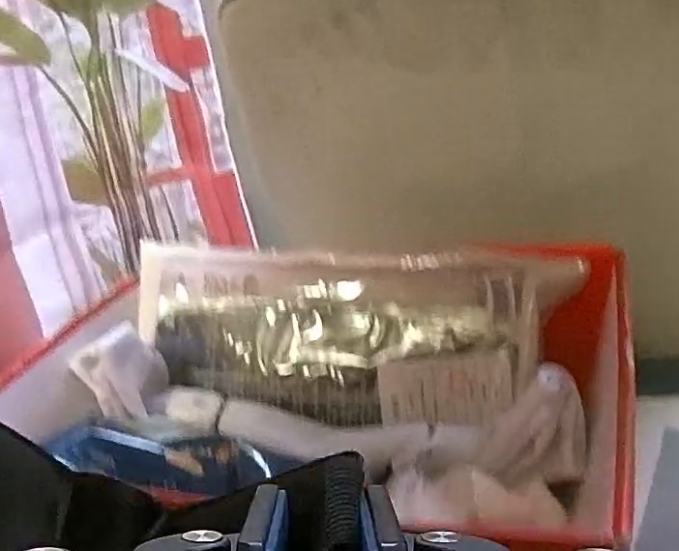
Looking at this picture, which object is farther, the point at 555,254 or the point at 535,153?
the point at 535,153

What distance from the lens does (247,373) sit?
1.332ft

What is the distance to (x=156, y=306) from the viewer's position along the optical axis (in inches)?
17.20

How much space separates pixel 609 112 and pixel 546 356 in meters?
0.149

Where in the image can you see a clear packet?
[355, 328]

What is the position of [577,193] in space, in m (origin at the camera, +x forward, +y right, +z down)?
(0.444, 0.152, -0.054)

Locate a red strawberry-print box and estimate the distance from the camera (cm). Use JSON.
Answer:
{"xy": [622, 394], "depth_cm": 25.2}

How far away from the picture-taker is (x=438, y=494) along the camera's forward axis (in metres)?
0.288

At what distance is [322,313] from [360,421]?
0.214ft

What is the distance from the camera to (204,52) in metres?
0.957

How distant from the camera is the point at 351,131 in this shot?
0.478 m

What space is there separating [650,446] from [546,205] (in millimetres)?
167

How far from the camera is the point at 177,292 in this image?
43.7 centimetres

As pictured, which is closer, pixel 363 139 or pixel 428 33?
pixel 428 33

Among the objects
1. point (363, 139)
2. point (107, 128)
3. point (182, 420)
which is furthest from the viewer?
point (107, 128)

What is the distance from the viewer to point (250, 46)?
0.468 m

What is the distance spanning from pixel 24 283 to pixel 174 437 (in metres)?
0.441

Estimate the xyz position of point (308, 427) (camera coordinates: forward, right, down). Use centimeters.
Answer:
(36.5, -1.6, 7.8)

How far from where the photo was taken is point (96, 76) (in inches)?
30.84
